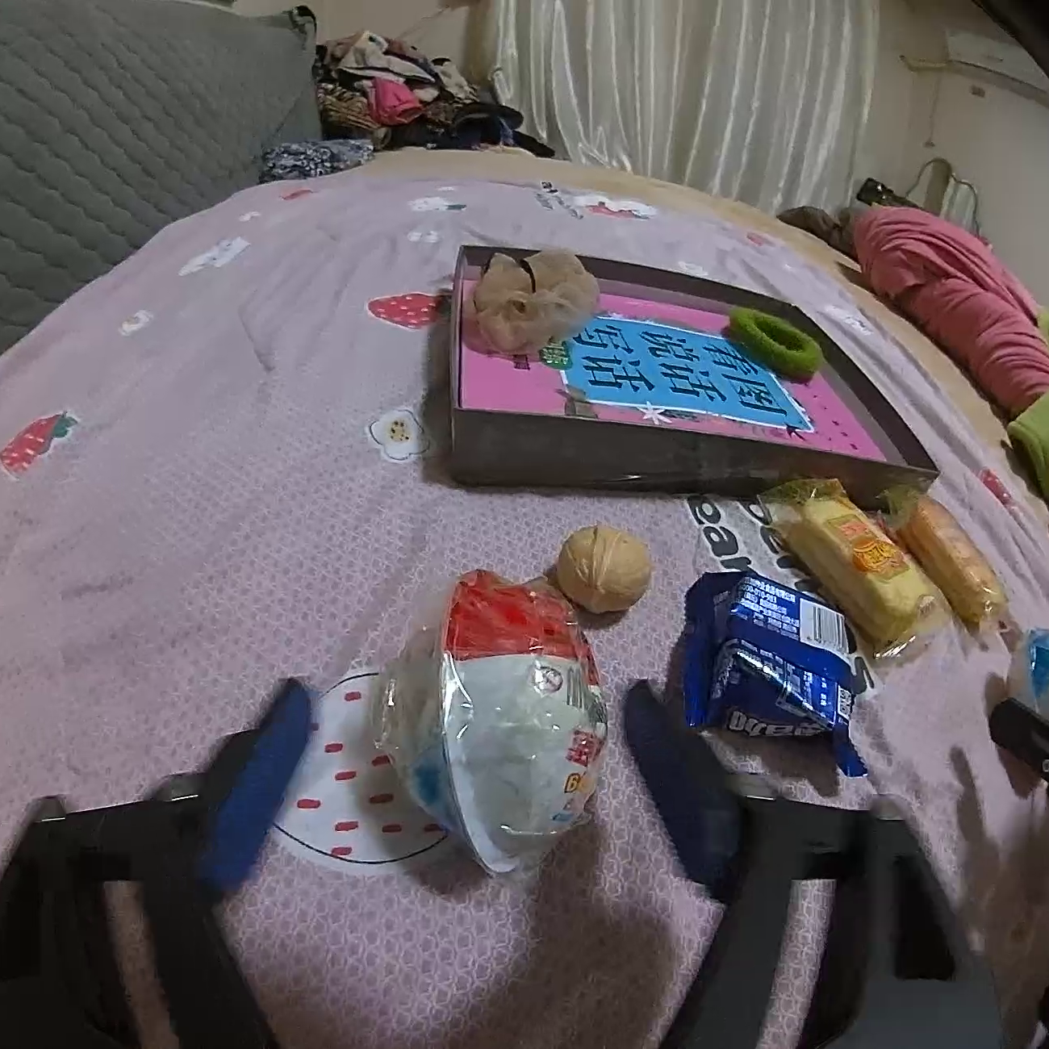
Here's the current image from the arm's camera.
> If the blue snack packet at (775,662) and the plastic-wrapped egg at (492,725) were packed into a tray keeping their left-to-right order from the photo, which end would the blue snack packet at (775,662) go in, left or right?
right
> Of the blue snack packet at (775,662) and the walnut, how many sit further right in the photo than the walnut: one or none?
one
